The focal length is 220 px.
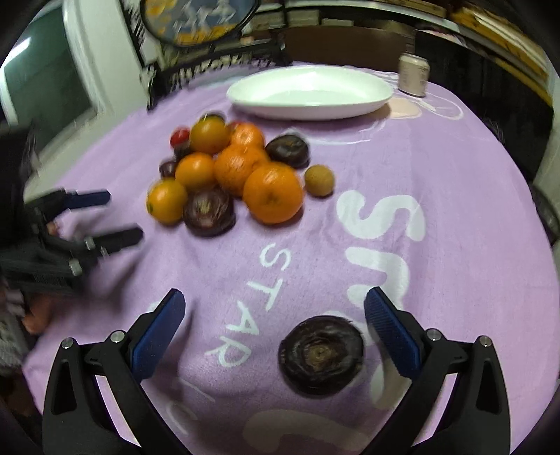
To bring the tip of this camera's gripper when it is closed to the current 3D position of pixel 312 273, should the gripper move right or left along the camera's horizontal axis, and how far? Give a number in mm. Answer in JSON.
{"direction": "right", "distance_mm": 20}

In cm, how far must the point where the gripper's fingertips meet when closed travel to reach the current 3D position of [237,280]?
2.6

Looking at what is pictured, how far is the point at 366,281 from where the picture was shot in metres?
0.119

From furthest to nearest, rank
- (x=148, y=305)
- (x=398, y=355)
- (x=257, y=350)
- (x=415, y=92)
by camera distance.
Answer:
(x=415, y=92) → (x=148, y=305) → (x=257, y=350) → (x=398, y=355)

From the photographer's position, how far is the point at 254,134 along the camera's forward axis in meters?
0.187

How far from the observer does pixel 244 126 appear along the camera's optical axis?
19.1 cm

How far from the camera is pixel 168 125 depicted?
0.311 metres

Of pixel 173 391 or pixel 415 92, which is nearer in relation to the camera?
pixel 173 391

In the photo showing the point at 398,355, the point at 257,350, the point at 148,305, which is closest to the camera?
the point at 398,355

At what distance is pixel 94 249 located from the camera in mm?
107

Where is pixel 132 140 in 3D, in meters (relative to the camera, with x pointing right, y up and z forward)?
(-0.274, 0.167, 0.314)

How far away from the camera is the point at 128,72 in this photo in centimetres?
83.7

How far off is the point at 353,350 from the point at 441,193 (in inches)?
6.24

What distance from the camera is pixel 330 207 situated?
158 millimetres

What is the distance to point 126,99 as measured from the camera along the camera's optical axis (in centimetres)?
93.7

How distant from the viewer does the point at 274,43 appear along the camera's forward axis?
39.1 centimetres

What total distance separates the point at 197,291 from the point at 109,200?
174 millimetres

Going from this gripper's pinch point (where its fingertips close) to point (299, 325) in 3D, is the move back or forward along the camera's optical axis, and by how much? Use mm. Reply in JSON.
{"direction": "back", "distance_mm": 35}

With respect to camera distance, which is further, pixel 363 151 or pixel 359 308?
pixel 363 151

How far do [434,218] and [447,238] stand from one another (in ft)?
0.065

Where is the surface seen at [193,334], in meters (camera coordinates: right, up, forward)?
(-0.050, -0.063, 0.110)

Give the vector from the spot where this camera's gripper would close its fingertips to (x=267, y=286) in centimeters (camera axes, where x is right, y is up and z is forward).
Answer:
(-0.7, 0.2, -0.3)

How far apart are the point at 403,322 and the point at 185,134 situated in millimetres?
267

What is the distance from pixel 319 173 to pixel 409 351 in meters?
0.130

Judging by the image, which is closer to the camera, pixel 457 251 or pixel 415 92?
pixel 457 251

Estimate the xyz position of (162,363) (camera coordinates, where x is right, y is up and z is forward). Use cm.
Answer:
(-6.9, -8.2, 9.8)

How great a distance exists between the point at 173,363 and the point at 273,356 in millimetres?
60
